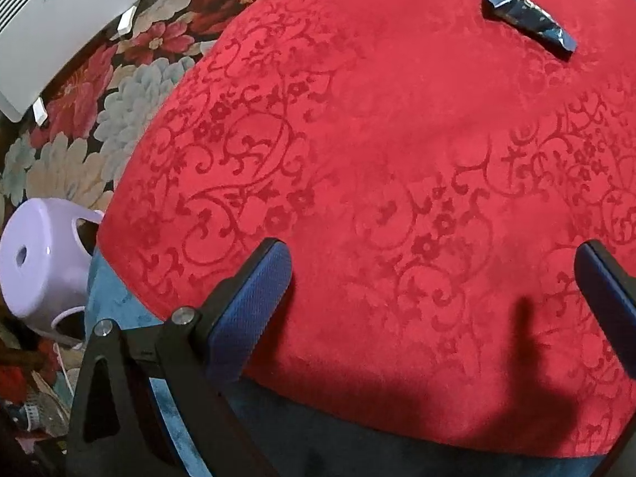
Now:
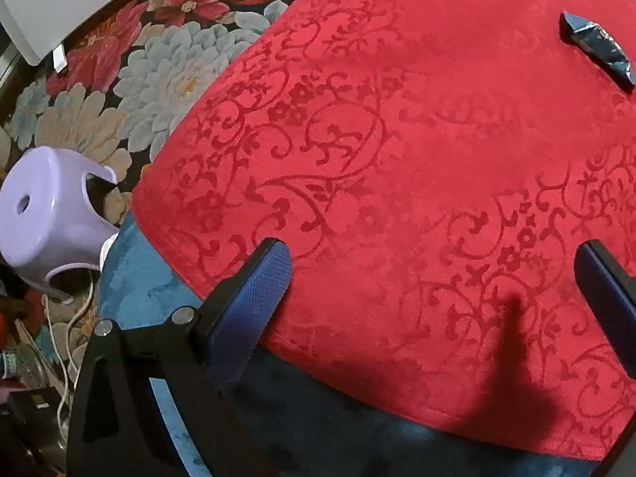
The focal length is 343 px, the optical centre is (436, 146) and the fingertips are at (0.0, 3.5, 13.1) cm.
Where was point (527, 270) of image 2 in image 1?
[449, 257]
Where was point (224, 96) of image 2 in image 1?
[160, 124]
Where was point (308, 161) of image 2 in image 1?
[225, 173]
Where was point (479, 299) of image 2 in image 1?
[393, 291]
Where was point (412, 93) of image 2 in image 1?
[318, 93]
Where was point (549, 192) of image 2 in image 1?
[467, 173]
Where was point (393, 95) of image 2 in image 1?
[299, 98]
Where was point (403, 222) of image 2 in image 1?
[307, 219]
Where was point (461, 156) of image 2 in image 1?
[366, 148]
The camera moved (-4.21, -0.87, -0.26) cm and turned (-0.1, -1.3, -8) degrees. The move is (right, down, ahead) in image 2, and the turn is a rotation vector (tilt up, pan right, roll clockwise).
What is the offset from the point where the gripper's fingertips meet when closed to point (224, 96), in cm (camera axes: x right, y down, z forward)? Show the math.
In image 1: (160, 124)
Lens distortion: too large to triangulate
Depth by eye ≈ 16.2 cm
Right of the camera ≈ -11.7 cm
Down from the camera ≈ -2.7 cm
From the fingertips = (right, down, depth) - fingertips = (-11.7, -2.7, 16.2) - (0.0, 3.5, 13.1) = (-11.7, -6.2, 3.1) cm
Between the fingers? no
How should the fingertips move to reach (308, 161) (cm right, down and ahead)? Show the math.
In image 1: (225, 173)
Lens distortion: too large to triangulate
Depth by eye ≈ 14.8 cm
Right of the camera ≈ -5.9 cm
Down from the camera ≈ 0.7 cm
From the fingertips = (right, down, depth) - fingertips = (-5.9, 0.7, 14.8) - (0.0, 3.5, 13.1) = (-5.9, -2.8, 1.7) cm
Between the fingers? no
